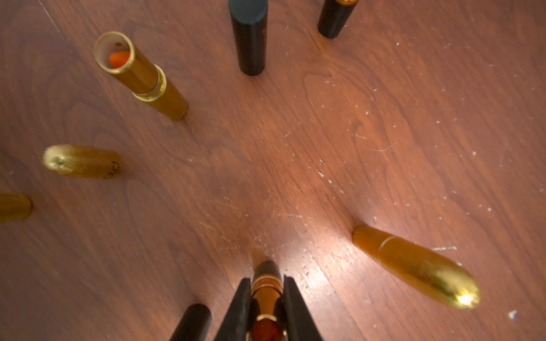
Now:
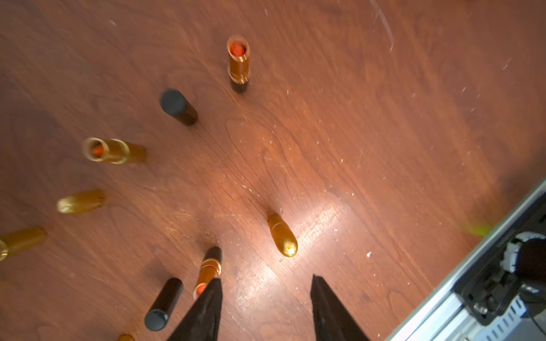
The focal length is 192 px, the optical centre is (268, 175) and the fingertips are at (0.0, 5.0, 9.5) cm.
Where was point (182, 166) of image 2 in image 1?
[234, 133]
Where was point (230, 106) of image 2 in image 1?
[312, 55]
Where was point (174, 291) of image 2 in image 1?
[198, 327]
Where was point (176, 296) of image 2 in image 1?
[200, 336]
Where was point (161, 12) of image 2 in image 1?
out of view
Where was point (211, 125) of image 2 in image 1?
[283, 79]
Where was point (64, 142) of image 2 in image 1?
[81, 80]
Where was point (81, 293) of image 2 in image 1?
[63, 305]
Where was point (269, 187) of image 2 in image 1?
[358, 181]
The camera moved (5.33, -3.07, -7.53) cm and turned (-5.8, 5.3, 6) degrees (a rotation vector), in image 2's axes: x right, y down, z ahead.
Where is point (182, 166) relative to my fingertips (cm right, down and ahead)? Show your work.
Same point in image 1: (234, 133)
Lens distortion: small
With the camera's turn undone = (234, 133) rotated by (5.8, -5.3, -6) degrees = (209, 116)
Parallax in y = 116 - 166 = -50 px
Pixels from centre = 116 - 175 = -59 px
Depth = (focal length * move down - pixels from centre * move ahead) / parallax = (192 * (-3.07) - (-59) * (-7.53)) / (-50) = (-589.44 - 444.27) / (-50) = -1033.71 / (-50) = 20.7 cm
Right of the camera = (x - centre x) * depth / focal length = (182 - 268) * 20.7 / 192 = -9.3 cm
Down from the camera = (y - centre y) * depth / focal length = (166 - 175) * 20.7 / 192 = -1.0 cm
Offset = (right, down, depth) - fingertips = (-9.3, -1.0, 20.7) - (0.0, 5.0, 9.5) = (-9.3, -6.0, 11.2) cm
Between the fingers? no
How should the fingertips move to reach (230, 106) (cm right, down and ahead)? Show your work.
Same point in image 1: (312, 55)
Lens distortion: small
With the camera's turn undone = (312, 55) rotated by (5.8, -5.3, -6) degrees = (282, 25)
Parallax in y = 25 - 106 = -81 px
Pixels from centre = 25 - 175 = -150 px
Depth = (focal length * move down - pixels from centre * move ahead) / parallax = (192 * (-3.07) - (-150) * (-7.53)) / (-81) = (-589.44 - 1129.5) / (-81) = -1718.94 / (-81) = 21.2 cm
Right of the camera ~ -4.3 cm
Down from the camera ~ -7.1 cm
Offset = (right, down, depth) - fingertips = (-4.3, -7.1, 21.2) - (0.0, 5.0, 9.5) = (-4.3, -12.1, 11.7) cm
Between the fingers? no
